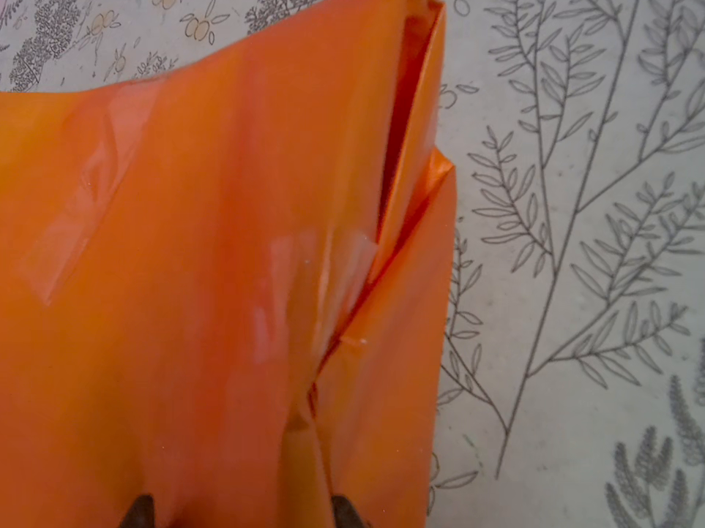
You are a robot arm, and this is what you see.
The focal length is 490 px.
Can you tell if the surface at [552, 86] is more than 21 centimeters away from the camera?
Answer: No
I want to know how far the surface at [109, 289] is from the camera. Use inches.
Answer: About 4.3 inches
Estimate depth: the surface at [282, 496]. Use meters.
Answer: About 0.076 meters
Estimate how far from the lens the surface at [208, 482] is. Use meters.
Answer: About 0.081 meters
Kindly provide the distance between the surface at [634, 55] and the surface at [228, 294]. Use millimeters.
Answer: About 123 millimeters
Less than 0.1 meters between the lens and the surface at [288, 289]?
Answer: Yes
